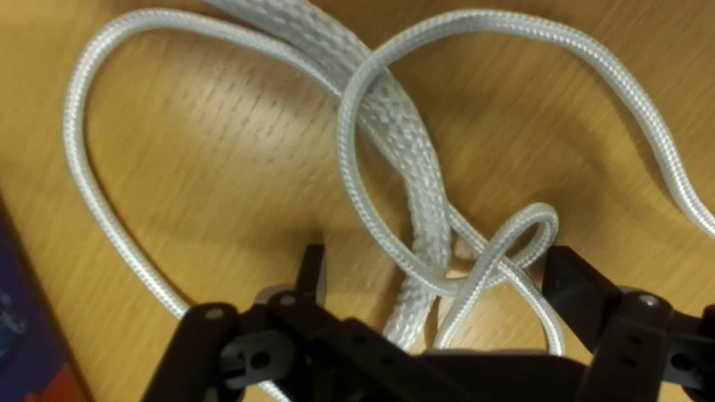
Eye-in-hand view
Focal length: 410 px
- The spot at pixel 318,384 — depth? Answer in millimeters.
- 96 millimeters
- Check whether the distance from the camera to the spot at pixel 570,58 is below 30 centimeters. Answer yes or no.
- yes
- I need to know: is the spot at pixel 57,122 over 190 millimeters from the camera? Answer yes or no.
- no
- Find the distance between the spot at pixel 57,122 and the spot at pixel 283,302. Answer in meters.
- 0.106 meters
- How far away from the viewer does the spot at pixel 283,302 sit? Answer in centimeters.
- 11.3 centimeters
